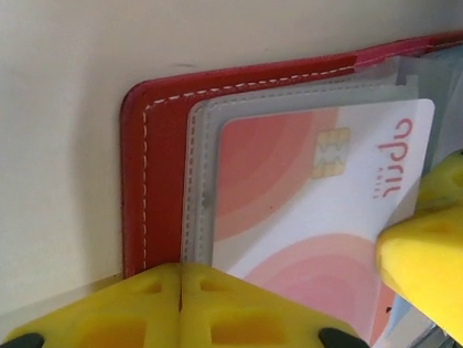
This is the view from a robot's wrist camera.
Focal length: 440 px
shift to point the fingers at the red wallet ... Left by 4 millimeters and up by 43 millimeters.
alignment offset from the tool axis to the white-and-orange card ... Right by 29 millimeters and up by 19 millimeters.
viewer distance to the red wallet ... 74 millimeters.
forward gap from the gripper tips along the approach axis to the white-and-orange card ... 12 millimeters.
